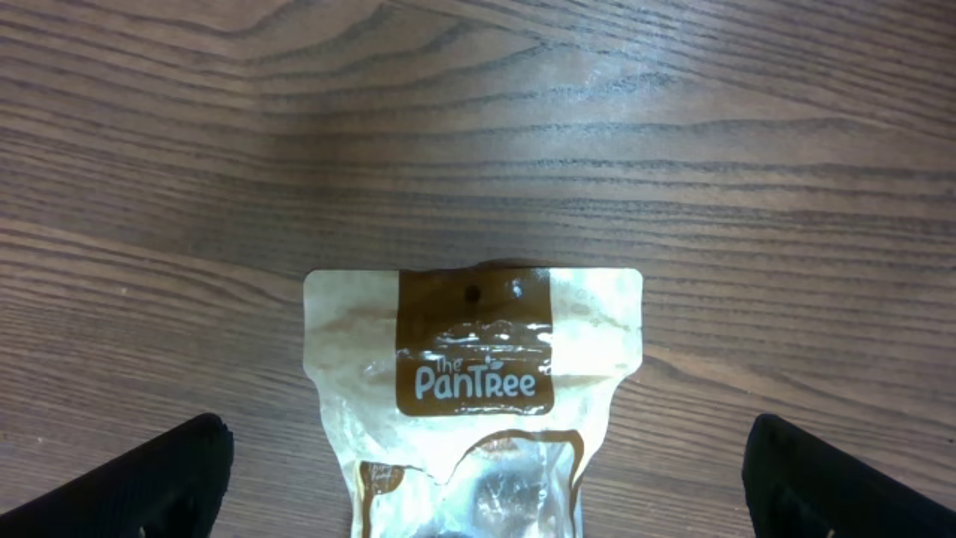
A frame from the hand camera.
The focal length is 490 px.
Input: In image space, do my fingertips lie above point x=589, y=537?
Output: Yes
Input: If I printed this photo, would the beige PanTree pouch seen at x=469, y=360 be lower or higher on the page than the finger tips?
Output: Higher
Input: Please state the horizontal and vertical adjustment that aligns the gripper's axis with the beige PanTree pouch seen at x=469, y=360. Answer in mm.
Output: Left: 3 millimetres, then down: 57 millimetres
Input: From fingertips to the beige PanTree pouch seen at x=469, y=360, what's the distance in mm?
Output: About 118 millimetres
